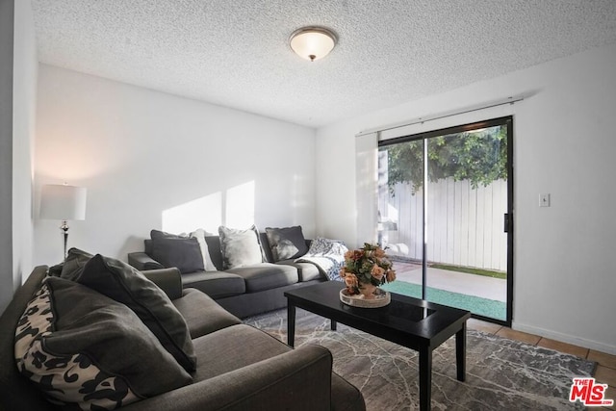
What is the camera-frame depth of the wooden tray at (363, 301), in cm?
211.3
